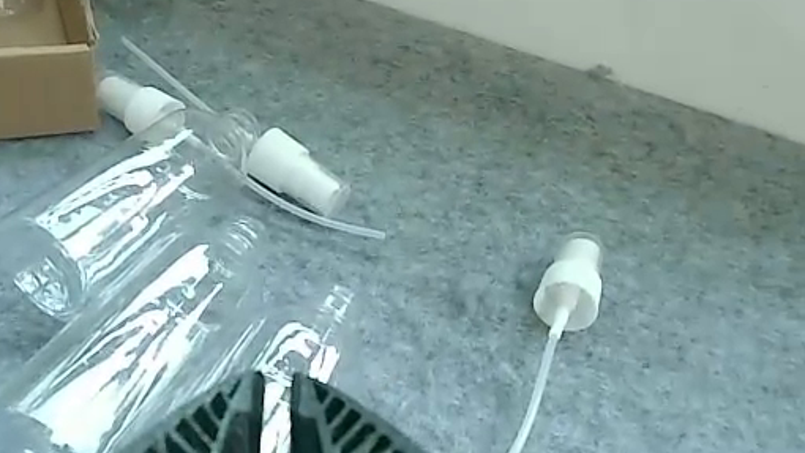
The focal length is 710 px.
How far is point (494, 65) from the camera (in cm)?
40.5
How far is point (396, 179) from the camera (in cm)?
32.0
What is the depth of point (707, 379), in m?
0.266
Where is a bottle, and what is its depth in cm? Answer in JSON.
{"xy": [71, 242], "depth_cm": 22.3}
